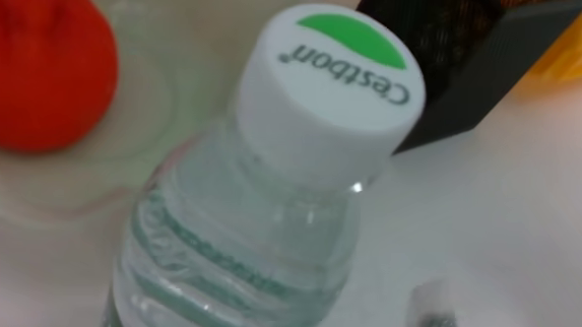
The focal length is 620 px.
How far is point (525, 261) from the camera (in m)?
0.330
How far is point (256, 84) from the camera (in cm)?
10.7
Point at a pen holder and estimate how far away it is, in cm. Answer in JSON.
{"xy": [478, 2], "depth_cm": 27.2}
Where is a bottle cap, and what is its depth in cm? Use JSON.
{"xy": [332, 93], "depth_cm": 10.4}
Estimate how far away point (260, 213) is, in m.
0.123
